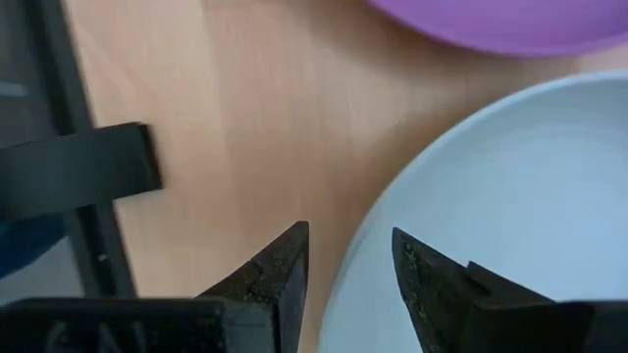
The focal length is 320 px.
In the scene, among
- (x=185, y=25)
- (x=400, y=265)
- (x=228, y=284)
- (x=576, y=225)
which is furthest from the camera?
(x=576, y=225)

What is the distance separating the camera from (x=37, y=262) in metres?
0.126

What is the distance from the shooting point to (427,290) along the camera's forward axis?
0.256ft

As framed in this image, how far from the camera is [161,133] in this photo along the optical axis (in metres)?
0.121

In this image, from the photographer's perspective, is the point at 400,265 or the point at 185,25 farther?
the point at 185,25

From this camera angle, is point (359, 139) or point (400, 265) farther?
point (359, 139)

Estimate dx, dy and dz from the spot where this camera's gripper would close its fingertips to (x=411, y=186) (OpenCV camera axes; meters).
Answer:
(0.026, -0.016, 0.012)

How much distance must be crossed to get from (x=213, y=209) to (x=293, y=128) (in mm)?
45

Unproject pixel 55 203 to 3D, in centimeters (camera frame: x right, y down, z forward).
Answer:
(-9.6, 0.9, 11.7)

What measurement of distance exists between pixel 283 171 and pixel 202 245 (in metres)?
0.044

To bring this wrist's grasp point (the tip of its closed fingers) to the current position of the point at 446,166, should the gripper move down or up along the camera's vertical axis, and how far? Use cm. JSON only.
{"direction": "up", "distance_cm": 2.4}

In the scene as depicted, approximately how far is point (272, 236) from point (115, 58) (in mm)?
88

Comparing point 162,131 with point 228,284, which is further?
point 162,131

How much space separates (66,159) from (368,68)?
0.117 metres

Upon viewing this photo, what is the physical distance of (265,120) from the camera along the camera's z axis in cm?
12.3

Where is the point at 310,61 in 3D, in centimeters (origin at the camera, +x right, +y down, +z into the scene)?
(-0.2, -4.5, 12.1)

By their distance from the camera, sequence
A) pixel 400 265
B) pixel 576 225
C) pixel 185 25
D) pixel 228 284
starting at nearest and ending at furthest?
1. pixel 228 284
2. pixel 400 265
3. pixel 185 25
4. pixel 576 225

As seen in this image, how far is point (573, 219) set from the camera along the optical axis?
136 mm

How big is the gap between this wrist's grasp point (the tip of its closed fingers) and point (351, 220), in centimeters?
2.4

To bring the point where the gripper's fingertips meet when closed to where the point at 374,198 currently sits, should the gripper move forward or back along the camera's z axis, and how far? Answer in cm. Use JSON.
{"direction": "forward", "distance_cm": 2.3}

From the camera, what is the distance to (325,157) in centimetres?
12.7

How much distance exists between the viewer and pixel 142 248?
12.7 centimetres

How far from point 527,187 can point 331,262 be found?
0.284 ft

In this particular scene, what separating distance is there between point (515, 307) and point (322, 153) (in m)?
0.089

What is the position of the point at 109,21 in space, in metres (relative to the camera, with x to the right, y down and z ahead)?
(-0.073, -0.057, 0.113)

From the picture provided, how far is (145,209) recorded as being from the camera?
0.124m

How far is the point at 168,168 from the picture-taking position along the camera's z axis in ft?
0.402
